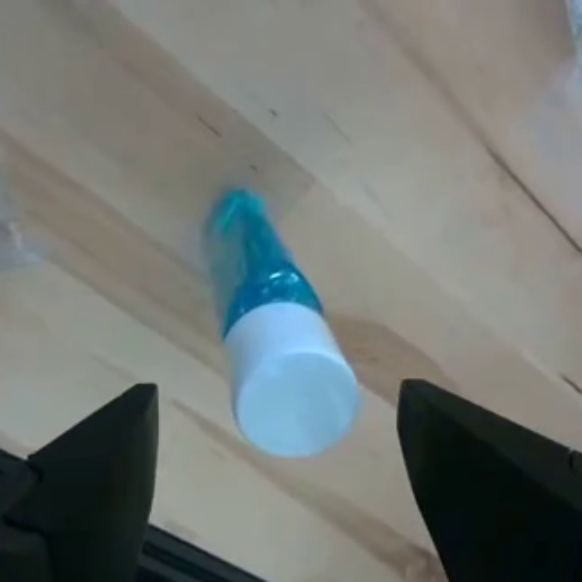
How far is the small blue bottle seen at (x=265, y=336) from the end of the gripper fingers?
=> 0.6 in.
